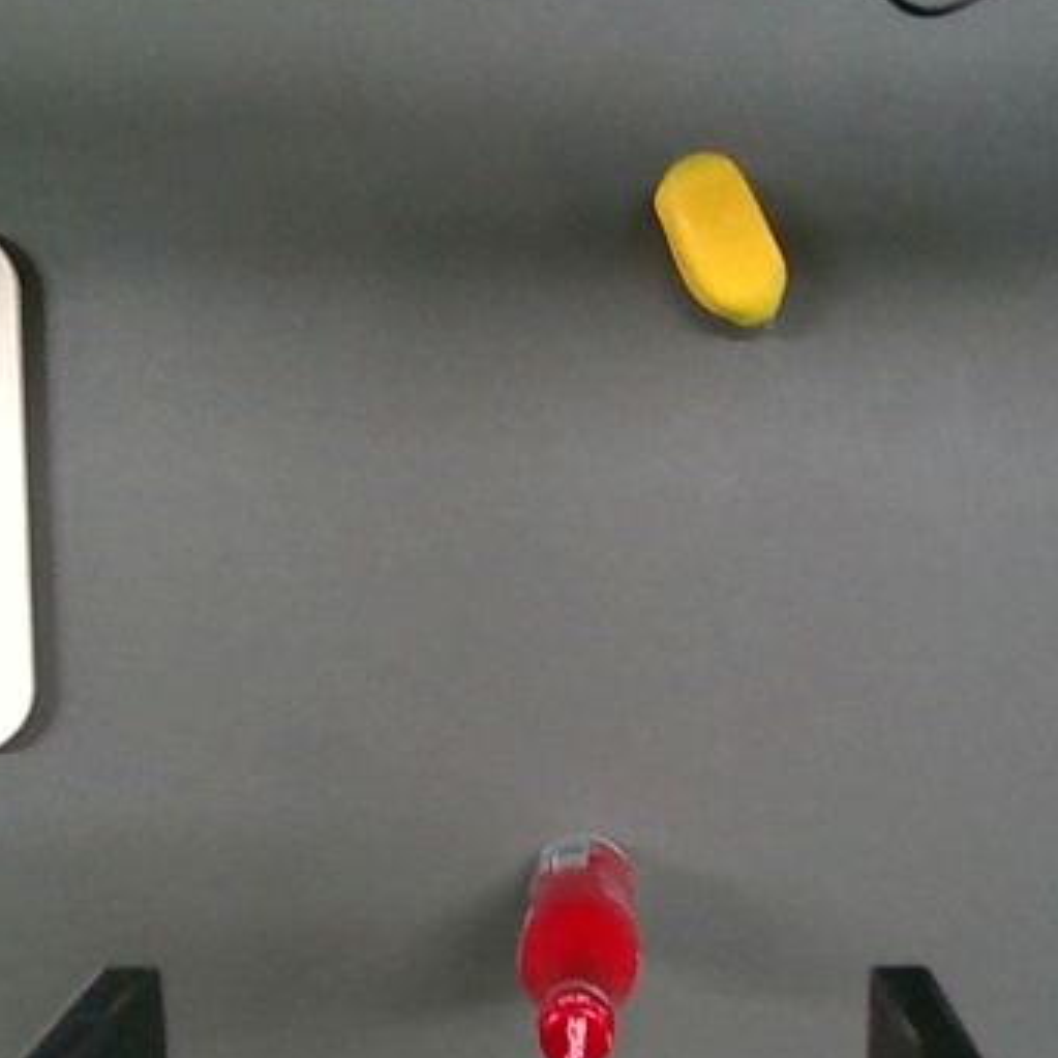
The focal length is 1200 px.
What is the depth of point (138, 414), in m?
0.606
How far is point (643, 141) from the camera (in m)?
0.599
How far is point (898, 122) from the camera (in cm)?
59.9
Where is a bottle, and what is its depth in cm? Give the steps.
Location: (581, 941)
Endpoints: (519, 954), (640, 954)
Apparent size = 640 − 519 = 121 px
True size ≈ 5.0 cm
Depth = focal length × true size ÷ apparent size = 1200 × 5.0 ÷ 121 = 49.6 cm
